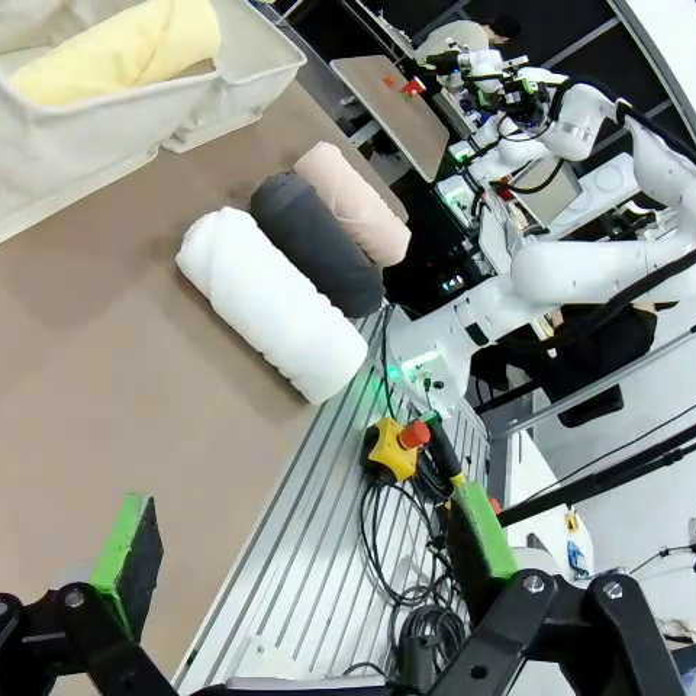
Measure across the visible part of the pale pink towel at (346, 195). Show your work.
Real span ~ 21.3 cm
Edge pixels: (309, 152), (401, 258)
Span in pixels = sqrt((401 - 309)**2 + (258 - 152)**2) = 140 px
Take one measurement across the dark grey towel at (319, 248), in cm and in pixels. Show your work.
Real span ~ 20.4 cm
Edge pixels: (266, 181), (369, 312)
Span in pixels = sqrt((369 - 266)**2 + (312 - 181)**2) = 167 px
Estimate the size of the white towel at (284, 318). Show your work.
Real span ~ 20.8 cm
Edge pixels: (195, 223), (346, 384)
Span in pixels = sqrt((346 - 195)**2 + (384 - 223)**2) = 221 px
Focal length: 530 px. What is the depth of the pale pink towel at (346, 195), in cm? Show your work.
Depth = focal length * real span / span in pixels = 530 * 21.3 / 140 = 80.6 cm
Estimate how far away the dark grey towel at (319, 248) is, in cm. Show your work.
Depth = focal length * real span / span in pixels = 530 * 20.4 / 167 = 64.7 cm
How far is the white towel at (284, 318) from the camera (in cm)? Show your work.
Depth = focal length * real span / span in pixels = 530 * 20.8 / 221 = 49.9 cm
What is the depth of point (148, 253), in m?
0.48
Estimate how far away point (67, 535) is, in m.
0.31
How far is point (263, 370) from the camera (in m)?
0.52
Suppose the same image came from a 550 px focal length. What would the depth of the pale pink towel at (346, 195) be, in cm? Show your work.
Depth = focal length * real span / span in pixels = 550 * 21.3 / 140 = 83.7 cm
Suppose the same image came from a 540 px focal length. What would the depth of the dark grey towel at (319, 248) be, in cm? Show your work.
Depth = focal length * real span / span in pixels = 540 * 20.4 / 167 = 66.0 cm
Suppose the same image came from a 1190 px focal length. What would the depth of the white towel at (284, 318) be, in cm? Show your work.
Depth = focal length * real span / span in pixels = 1190 * 20.8 / 221 = 112.0 cm
